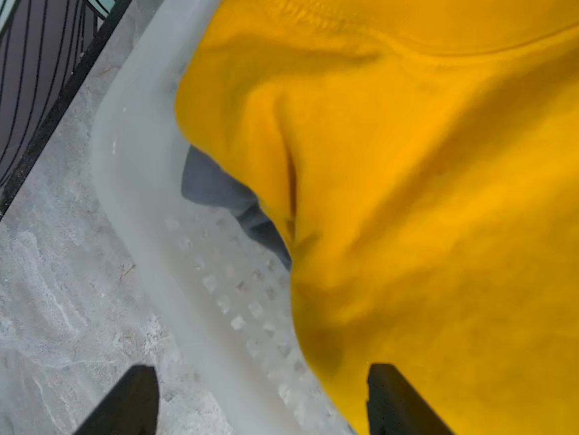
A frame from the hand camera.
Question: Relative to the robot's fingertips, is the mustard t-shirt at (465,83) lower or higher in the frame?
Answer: In the frame, the mustard t-shirt at (465,83) appears higher than the robot's fingertips.

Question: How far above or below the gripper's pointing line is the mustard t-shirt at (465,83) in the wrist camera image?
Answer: Should be 6.6 centimetres up.

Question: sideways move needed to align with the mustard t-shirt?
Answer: 7.0 centimetres to the right to line up with the mustard t-shirt.

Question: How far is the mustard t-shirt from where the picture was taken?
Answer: 11.6 centimetres or so.

